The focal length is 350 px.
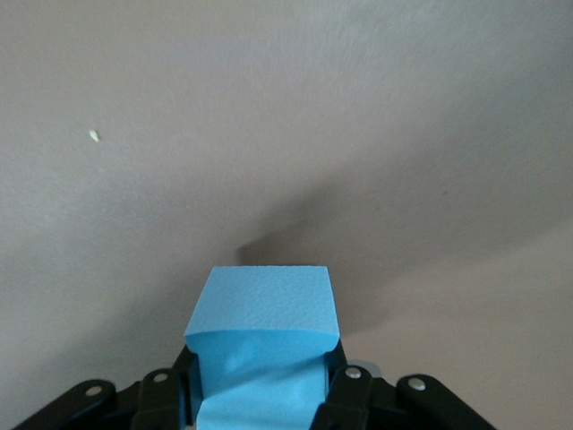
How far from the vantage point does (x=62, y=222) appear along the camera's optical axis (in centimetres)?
19.0

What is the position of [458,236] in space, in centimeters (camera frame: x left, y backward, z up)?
(-9.6, -19.4, -1.1)

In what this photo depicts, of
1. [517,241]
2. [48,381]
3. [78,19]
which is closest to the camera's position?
[78,19]

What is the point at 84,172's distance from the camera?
0.599 feet

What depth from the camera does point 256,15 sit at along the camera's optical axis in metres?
0.163

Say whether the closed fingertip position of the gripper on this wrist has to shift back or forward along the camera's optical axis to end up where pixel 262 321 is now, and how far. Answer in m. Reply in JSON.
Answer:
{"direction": "back", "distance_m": 0.031}

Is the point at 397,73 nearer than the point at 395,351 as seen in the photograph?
Yes

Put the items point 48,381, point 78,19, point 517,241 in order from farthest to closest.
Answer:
point 48,381
point 517,241
point 78,19

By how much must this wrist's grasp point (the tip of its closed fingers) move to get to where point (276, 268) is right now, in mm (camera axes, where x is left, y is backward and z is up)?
(-5, -5, 35)

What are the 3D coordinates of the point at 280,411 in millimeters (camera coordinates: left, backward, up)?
(3, -136, -77)

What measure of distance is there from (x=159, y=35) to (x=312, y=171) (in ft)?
0.326

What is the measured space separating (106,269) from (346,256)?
0.454ft

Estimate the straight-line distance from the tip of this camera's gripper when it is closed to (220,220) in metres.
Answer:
0.069

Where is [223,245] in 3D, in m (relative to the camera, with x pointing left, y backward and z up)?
(0.037, -0.194, -0.016)

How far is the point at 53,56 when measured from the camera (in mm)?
167

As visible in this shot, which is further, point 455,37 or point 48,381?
point 48,381

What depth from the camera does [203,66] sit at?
169mm

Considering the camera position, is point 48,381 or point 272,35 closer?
point 272,35

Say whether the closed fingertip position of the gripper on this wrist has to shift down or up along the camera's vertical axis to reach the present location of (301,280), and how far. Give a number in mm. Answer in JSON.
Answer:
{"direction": "up", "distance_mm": 30}

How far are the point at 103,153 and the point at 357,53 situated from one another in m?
0.139

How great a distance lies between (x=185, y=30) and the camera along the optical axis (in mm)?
164

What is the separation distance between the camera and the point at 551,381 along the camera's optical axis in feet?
0.732

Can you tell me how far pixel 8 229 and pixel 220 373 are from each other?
0.151 metres

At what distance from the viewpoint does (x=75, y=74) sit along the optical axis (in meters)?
0.169

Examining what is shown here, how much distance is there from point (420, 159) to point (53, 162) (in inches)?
7.62

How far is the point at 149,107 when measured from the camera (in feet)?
0.571

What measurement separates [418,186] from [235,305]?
0.115 m
